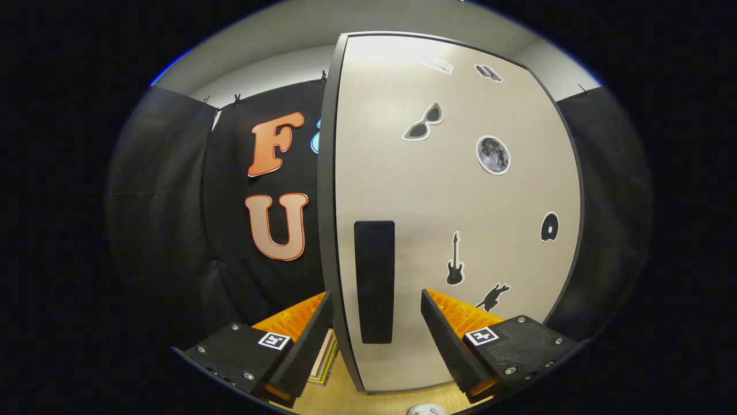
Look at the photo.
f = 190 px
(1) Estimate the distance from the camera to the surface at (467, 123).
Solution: approx. 16.9 cm
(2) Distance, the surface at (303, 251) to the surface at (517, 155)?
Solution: approx. 76.7 cm
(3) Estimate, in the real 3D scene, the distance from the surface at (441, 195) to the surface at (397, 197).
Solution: approx. 4.5 cm
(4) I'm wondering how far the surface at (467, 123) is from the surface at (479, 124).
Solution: approx. 1.6 cm
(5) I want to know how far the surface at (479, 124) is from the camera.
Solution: approx. 16.9 cm
